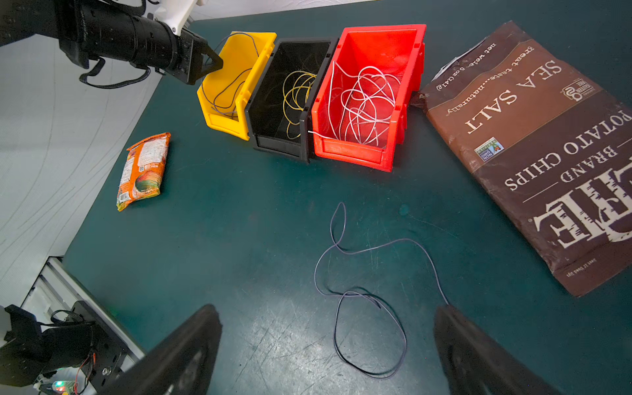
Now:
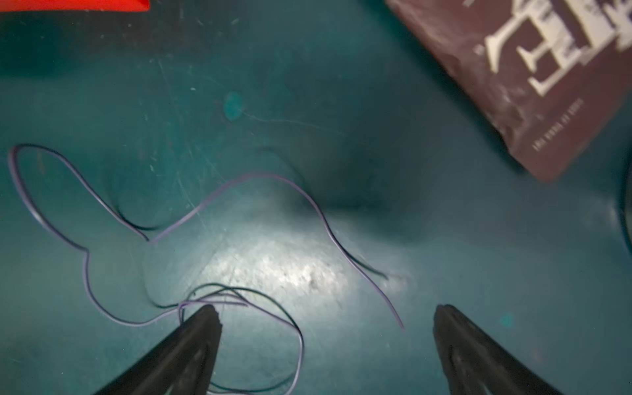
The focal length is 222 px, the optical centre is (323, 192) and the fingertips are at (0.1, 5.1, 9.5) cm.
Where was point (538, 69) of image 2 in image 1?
[561, 236]
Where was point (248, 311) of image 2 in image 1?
[377, 310]
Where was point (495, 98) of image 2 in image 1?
[540, 243]
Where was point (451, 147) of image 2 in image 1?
[517, 262]
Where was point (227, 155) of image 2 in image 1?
[394, 229]
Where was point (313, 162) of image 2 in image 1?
[436, 245]
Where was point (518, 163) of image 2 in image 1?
[559, 282]
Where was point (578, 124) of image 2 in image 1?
[594, 271]
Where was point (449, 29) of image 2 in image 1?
[515, 209]
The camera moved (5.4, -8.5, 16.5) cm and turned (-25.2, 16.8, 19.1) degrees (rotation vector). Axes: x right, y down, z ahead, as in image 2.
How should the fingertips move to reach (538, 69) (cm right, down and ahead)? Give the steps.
Match in image 1: (561, 236)
Lens distortion: small
Corrected for the turn = (561, 236) rotated by (25.2, -16.8, -19.1) degrees = (450, 79)
Disparity in x = 450 − 538 = -88 px
Pixels from centre = 450 − 323 = 127 px
Depth = (focal length × move right − pixels from centre × move ahead) ÷ disparity = (222 × 5.4 − 127 × 16.5) ÷ (-88) = (1198.8 − 2095.5) ÷ (-88) = -896.7 ÷ (-88) = 10.2 cm
Right of the camera ≈ 9.9 cm
Down from the camera ≈ -5.3 cm
From the fingertips = (right, down, depth) − fingertips = (9.9, -5.3, 10.2) − (0.1, 5.1, 9.5) = (9.8, -10.4, 0.7) cm
If I closed now, would that point be between the fingertips? no
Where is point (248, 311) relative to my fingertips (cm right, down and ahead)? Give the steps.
Match in image 1: (377, 310)
Lens distortion: small
Corrected for the turn = (377, 310) rotated by (25.2, -16.8, -19.1) degrees = (324, 192)
Disparity in y = 192 − 311 = -119 px
Pixels from centre = 192 − 192 = 0 px
Depth = (focal length × move down − pixels from centre × move ahead) ÷ disparity = (222 × (-8.5) − 0 × 16.5) ÷ (-119) = (-1887 − 0) ÷ (-119) = -1887 ÷ (-119) = 15.9 cm
Right of the camera ≈ -5.4 cm
Down from the camera ≈ 8.0 cm
From the fingertips = (right, down, depth) − fingertips = (-5.4, 8.0, 15.9) − (0.1, 5.1, 9.5) = (-5.5, 2.9, 6.4) cm
If I closed now, would that point be between the fingertips? no
